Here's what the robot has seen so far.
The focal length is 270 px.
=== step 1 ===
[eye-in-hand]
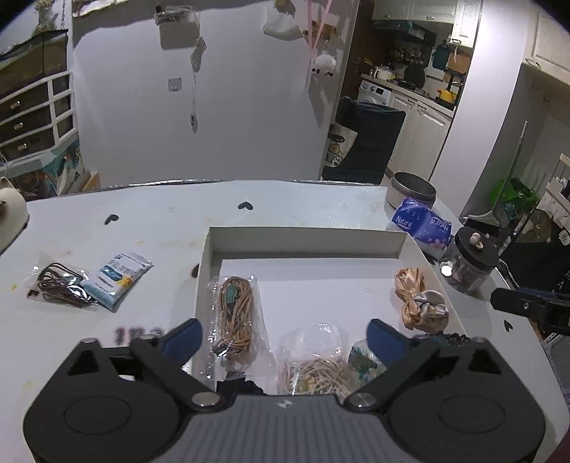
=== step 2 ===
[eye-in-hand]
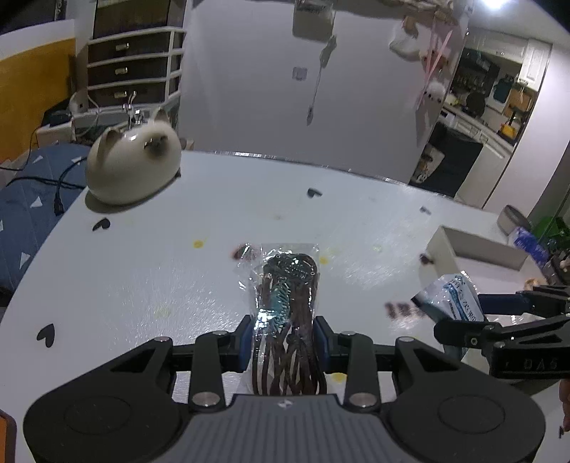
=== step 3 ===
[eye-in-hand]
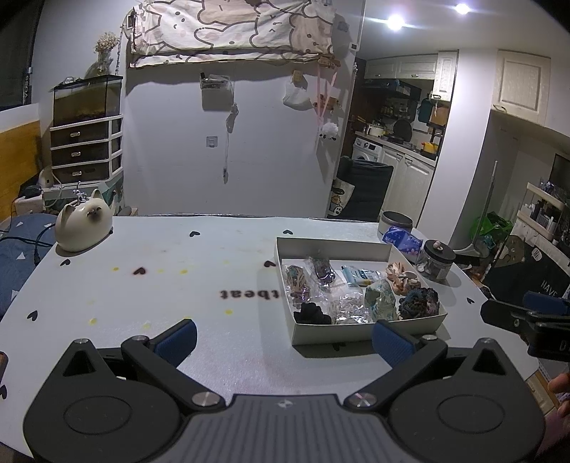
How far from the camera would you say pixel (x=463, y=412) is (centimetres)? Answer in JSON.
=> {"value_cm": 4.6}
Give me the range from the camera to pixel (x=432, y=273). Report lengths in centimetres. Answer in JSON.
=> {"value_cm": 64.3}
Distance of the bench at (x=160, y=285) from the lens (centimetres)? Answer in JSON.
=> {"value_cm": 49.8}
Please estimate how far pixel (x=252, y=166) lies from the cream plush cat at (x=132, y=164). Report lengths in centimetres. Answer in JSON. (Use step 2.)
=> {"value_cm": 24.1}
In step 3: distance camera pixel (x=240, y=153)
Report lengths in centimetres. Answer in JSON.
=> {"value_cm": 126.9}
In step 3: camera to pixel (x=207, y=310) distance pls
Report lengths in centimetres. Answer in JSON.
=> {"value_cm": 46.5}
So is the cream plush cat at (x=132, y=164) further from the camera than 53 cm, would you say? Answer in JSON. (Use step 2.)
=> {"value": false}
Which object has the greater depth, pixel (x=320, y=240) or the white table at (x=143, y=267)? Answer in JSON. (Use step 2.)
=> {"value": "pixel (x=320, y=240)"}
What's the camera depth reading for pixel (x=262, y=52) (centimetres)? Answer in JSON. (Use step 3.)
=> {"value_cm": 95.4}
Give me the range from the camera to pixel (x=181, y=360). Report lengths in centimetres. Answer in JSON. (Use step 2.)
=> {"value_cm": 9.0}
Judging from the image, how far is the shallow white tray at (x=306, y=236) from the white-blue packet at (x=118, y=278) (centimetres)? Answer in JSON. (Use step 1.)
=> {"value_cm": 28.1}
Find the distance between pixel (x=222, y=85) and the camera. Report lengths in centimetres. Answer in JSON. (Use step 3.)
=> {"value_cm": 103.3}
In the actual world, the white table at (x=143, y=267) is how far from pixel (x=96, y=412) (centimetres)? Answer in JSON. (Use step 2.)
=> {"value_cm": 27.7}
